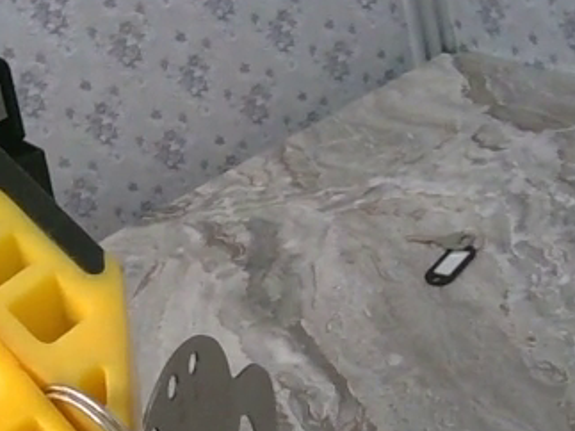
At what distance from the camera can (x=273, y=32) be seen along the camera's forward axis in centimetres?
81.5

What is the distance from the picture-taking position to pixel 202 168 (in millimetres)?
828

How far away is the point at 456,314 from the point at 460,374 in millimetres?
56

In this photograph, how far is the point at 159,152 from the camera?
0.793 m

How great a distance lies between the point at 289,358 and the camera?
50.8 cm

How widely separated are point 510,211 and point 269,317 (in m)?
0.208

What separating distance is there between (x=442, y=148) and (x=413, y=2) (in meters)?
0.273

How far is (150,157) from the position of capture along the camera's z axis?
790mm

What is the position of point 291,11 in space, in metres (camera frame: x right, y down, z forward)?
(0.001, -0.231, 0.816)

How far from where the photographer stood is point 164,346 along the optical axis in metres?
0.556

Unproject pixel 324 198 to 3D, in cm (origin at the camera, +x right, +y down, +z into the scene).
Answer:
(3.3, -1.5, 67.7)

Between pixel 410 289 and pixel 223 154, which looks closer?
pixel 410 289

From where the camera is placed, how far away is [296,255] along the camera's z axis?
2.009ft

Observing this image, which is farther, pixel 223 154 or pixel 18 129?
pixel 223 154

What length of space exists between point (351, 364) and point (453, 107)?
36.0 centimetres

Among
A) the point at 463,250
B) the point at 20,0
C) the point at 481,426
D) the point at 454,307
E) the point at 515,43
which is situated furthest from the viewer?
the point at 515,43

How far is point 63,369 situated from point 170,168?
715 millimetres

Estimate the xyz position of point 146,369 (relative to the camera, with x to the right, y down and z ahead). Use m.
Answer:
(-0.112, 0.123, 0.539)

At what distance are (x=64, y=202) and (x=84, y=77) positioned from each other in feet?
0.458

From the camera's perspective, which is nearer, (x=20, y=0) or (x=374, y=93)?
(x=20, y=0)

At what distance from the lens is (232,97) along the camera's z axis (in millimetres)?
817

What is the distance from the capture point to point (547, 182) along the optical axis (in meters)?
0.602

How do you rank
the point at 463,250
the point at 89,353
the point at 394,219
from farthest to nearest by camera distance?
the point at 394,219, the point at 463,250, the point at 89,353
